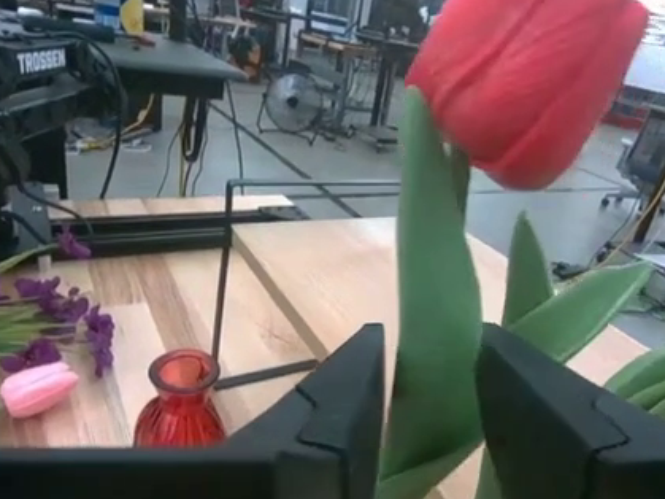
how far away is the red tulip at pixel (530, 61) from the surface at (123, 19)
137.5 cm
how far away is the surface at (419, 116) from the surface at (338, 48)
487.0 cm
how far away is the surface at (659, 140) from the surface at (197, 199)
338.7 cm
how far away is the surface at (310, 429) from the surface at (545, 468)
3.3 cm
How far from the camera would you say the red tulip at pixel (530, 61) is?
8.1 cm
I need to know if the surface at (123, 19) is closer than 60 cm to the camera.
no
